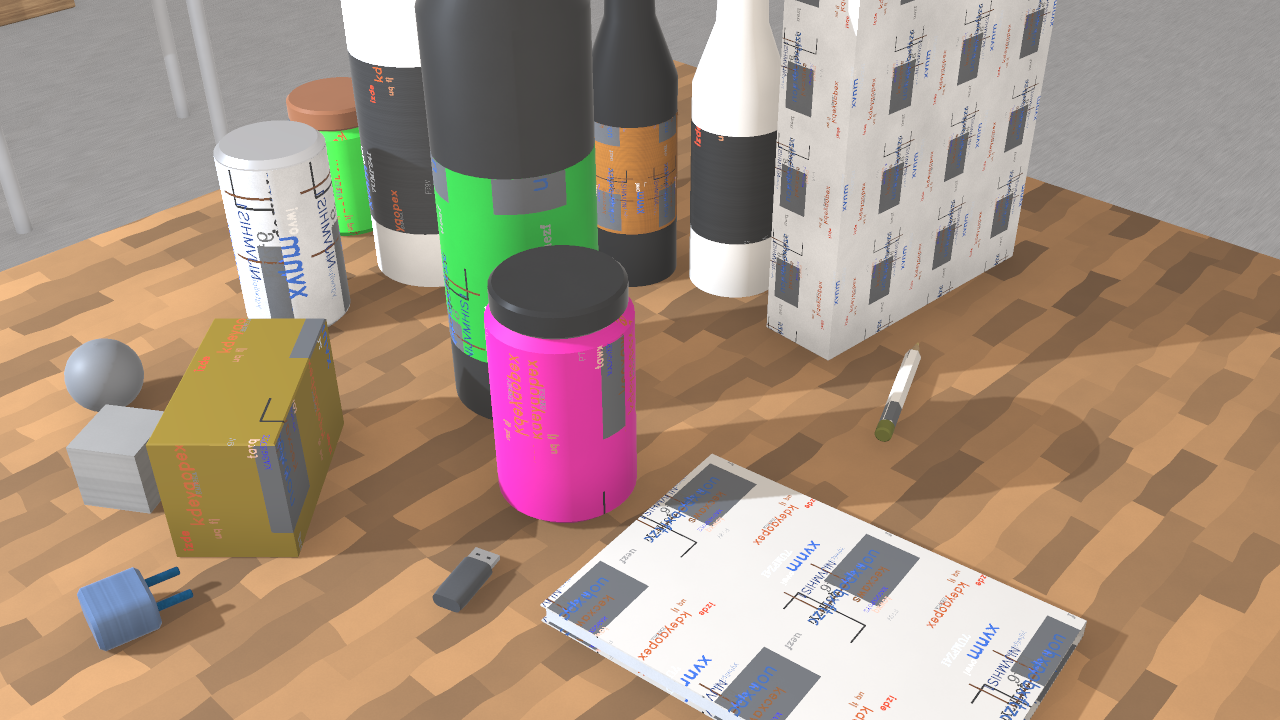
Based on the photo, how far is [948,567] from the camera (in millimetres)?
624

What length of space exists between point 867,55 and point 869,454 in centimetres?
21.7

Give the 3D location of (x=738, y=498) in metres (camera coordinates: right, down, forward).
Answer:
(0.051, 0.072, 0.668)

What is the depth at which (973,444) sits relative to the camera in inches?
28.41

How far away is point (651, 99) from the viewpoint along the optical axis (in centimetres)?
79.6

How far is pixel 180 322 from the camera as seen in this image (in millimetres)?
836

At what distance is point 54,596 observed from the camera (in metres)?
0.628

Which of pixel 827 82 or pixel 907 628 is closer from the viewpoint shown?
pixel 907 628

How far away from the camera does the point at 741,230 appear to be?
82.7cm

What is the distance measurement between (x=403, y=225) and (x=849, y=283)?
0.964 feet

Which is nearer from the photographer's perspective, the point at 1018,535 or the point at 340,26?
the point at 1018,535

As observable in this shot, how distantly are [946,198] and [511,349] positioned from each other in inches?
13.11

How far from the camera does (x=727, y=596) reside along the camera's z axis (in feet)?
1.997

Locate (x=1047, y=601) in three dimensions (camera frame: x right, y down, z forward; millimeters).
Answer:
(196, 116, 620)

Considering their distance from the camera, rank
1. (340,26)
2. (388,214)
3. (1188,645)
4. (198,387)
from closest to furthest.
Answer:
(1188,645) → (198,387) → (388,214) → (340,26)

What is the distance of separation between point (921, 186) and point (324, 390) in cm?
37.1

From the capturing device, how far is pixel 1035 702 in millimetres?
567
